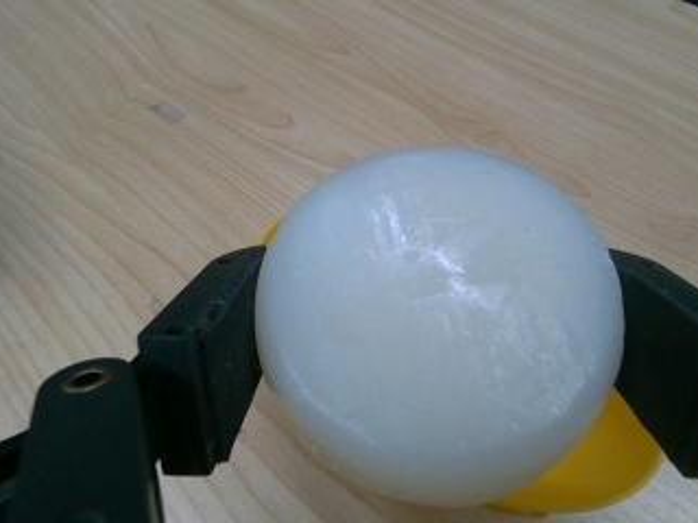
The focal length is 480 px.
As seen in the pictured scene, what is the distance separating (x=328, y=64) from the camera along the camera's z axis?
28.4cm

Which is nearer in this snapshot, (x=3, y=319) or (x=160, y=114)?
(x=3, y=319)

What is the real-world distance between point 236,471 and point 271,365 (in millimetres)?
113

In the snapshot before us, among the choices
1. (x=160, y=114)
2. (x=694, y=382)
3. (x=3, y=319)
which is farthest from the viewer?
(x=160, y=114)

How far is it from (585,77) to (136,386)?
28.1 centimetres

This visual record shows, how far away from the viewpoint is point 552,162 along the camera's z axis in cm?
23.0

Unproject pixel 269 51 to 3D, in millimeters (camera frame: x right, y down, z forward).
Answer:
(-48, -129, 295)

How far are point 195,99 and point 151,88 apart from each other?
0.097 ft

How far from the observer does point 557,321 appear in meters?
0.07

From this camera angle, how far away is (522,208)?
7.9cm

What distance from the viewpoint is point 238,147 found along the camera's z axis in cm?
25.5

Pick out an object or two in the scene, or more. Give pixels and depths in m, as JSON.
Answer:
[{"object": "white dome", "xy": [441, 321], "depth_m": 0.072}]

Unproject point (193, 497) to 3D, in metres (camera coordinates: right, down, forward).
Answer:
(-0.054, 0.083, 0.170)

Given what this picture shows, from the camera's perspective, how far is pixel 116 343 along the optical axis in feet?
0.67

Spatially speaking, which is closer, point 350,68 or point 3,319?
point 3,319

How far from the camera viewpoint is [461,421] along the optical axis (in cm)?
6.8

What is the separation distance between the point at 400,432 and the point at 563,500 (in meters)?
0.07

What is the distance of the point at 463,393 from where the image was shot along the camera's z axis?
69 mm
